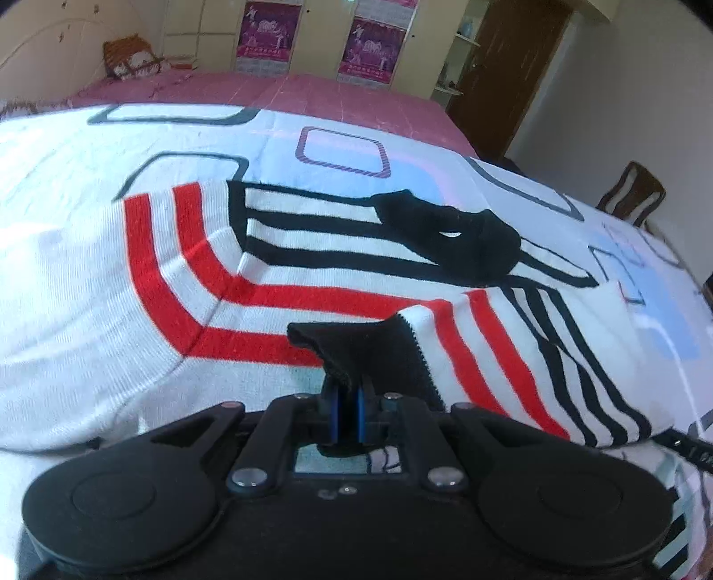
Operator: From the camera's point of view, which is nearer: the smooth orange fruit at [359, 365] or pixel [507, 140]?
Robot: I don't see the smooth orange fruit anywhere in the frame.
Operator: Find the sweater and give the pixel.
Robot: [312, 277]
